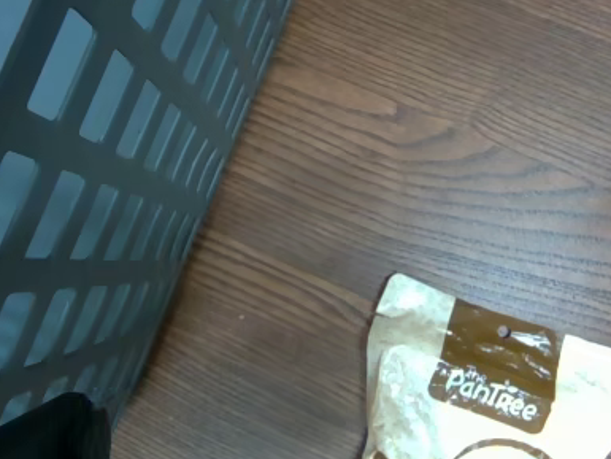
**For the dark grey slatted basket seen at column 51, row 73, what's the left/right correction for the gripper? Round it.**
left 7 centimeters

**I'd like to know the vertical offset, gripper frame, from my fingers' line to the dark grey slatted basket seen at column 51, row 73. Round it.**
up 5 centimeters

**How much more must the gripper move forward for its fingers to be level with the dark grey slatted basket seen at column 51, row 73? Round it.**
6 centimeters

